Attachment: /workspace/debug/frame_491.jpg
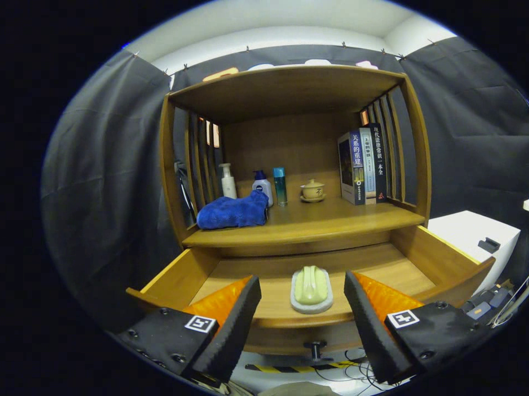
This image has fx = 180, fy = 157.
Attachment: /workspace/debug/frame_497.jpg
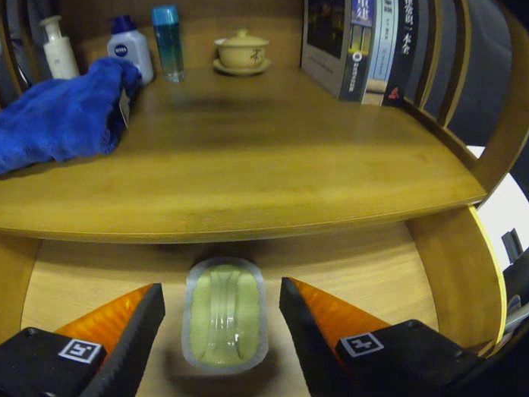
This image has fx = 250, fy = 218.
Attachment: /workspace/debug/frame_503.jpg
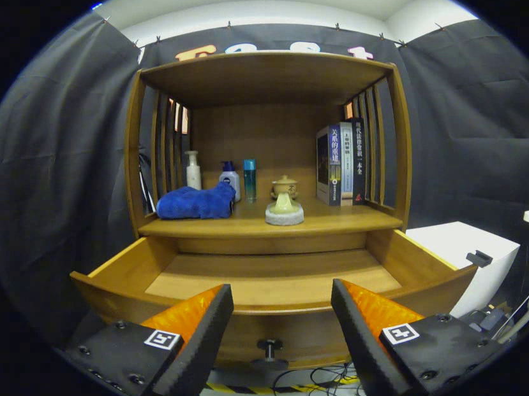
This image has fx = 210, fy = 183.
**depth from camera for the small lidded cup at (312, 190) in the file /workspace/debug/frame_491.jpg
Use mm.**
About 581 millimeters from the camera.

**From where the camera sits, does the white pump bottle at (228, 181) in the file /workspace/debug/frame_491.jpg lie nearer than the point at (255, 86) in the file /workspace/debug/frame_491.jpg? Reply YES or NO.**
NO

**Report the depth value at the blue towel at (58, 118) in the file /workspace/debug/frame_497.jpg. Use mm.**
About 143 millimeters.

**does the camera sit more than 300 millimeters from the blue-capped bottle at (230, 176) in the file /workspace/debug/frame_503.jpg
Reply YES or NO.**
YES

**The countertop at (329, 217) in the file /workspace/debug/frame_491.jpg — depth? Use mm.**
Its depth is about 409 millimeters.

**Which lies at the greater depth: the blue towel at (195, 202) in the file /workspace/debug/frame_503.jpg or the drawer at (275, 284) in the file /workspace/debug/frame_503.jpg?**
The more distant is the blue towel.

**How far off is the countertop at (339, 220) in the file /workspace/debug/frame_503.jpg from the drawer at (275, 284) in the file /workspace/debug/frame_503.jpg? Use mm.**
Looks like 194 millimeters.

